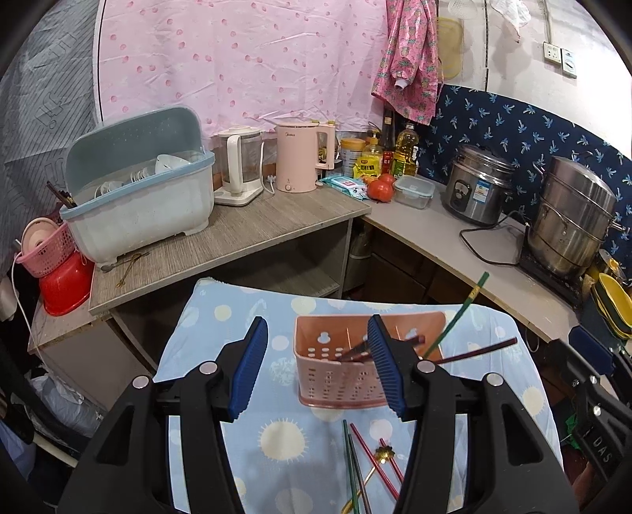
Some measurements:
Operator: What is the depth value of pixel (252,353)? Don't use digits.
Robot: Four inches
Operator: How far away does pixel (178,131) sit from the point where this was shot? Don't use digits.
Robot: Twenty-one inches
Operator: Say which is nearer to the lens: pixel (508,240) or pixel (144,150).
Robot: Pixel (144,150)
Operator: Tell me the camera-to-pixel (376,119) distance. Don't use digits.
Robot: Forty inches
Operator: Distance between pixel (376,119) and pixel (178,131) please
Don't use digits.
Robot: Thirty-five inches
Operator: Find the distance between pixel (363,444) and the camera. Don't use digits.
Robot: Ten inches
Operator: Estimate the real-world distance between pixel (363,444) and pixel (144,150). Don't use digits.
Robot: Thirty-two inches
